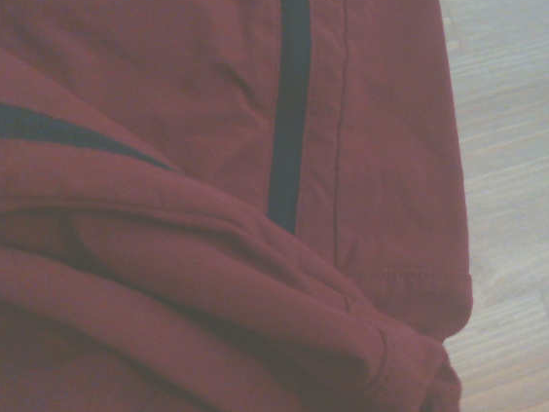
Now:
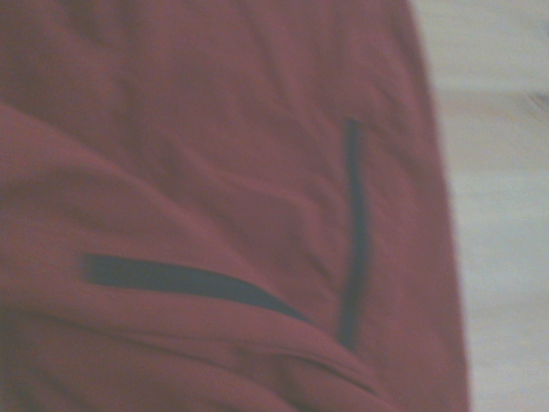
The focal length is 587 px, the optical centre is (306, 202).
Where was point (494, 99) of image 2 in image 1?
out of view
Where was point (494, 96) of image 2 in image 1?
out of view
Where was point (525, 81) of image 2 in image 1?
out of view
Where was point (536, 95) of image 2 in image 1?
out of view
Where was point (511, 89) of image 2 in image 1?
out of view
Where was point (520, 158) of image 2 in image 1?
out of view
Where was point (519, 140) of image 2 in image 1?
out of view
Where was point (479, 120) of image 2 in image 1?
out of view
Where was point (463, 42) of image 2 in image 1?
out of view
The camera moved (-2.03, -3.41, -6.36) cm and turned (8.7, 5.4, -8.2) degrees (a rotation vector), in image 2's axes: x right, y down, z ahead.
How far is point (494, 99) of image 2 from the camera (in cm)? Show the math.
Same point in image 1: out of view, so can't triangulate
Depth by eye: about 33.8 cm
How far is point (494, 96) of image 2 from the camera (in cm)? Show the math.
Same point in image 1: out of view, so can't triangulate
Depth by eye: about 33.8 cm
